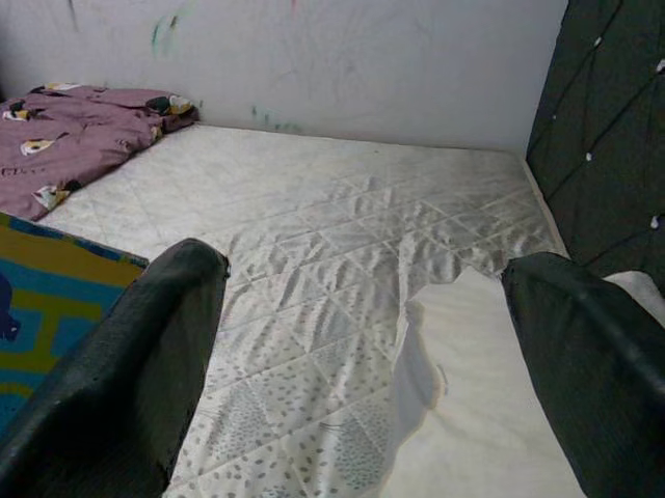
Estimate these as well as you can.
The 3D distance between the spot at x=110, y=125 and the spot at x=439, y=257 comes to 106.9 cm.
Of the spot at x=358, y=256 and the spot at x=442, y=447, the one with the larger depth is the spot at x=358, y=256.
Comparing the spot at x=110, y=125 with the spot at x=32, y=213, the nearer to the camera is the spot at x=32, y=213.
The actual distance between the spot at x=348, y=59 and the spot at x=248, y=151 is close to 39.3 cm.
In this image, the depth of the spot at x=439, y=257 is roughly 81.6 cm.
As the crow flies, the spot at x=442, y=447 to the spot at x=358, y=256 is 48.6 cm.
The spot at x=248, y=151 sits 123.3 cm from the camera.
